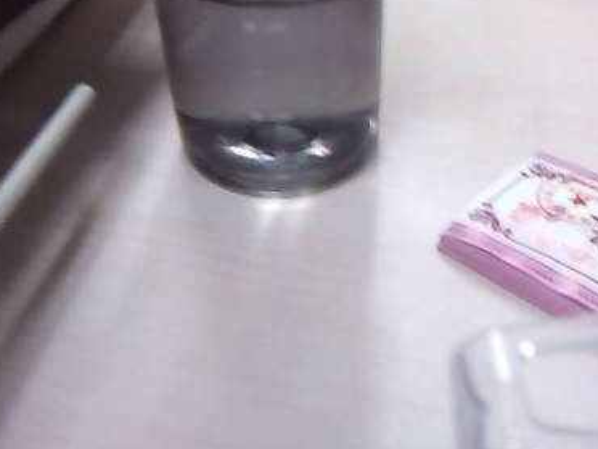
At which pixel can you see the pink card, and how far away, in centimetres? (568, 230), 21.5cm
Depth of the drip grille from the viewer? Not in the image.
